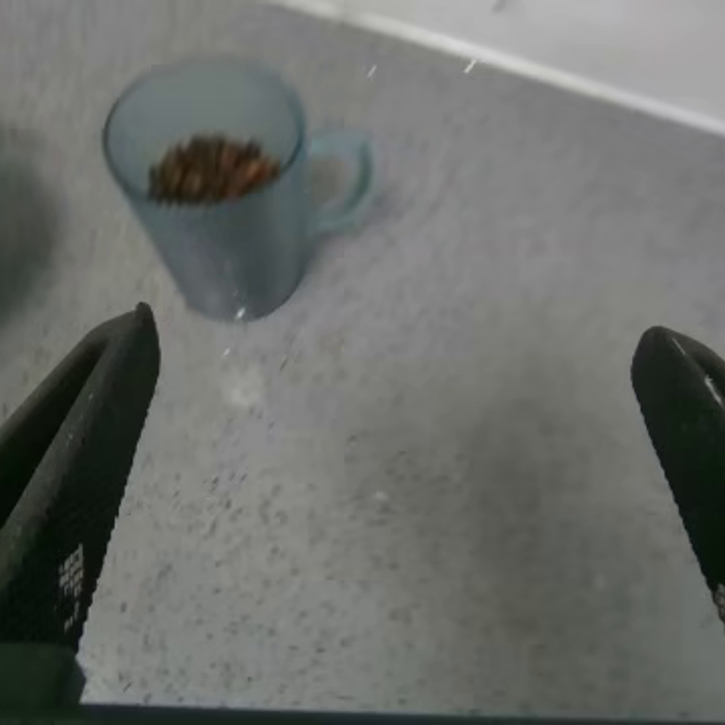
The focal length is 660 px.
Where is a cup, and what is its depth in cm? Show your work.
Location: (234, 244)
Endpoints: (157, 250), (295, 92)
Span in the image = sqrt((295 - 157)^2 + (250 - 92)^2) = 210 px
Actual span: about 9.2 cm
Depth = focal length * actual span / span in the image = 660 * 9.2 / 210 = 28.9 cm
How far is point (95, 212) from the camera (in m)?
0.387
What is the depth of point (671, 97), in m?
0.416
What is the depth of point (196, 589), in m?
0.300
